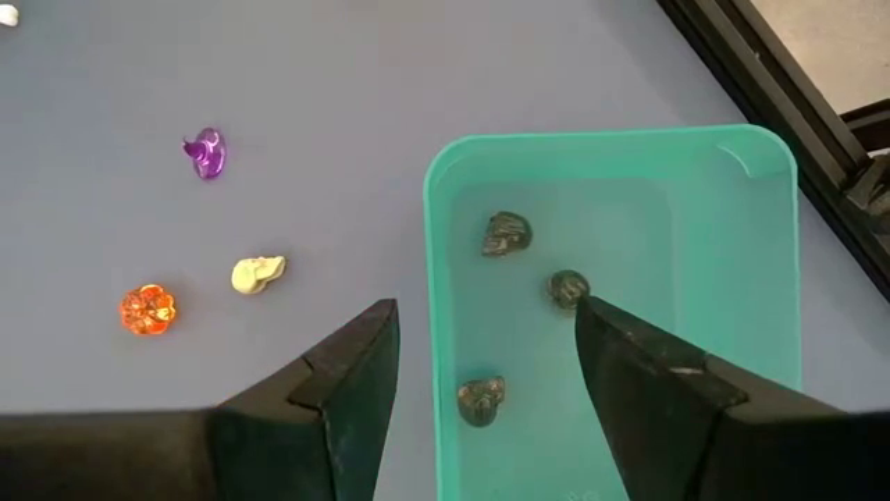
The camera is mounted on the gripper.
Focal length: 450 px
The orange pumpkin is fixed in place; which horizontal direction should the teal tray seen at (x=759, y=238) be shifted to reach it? left
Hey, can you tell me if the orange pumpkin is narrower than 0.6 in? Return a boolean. false
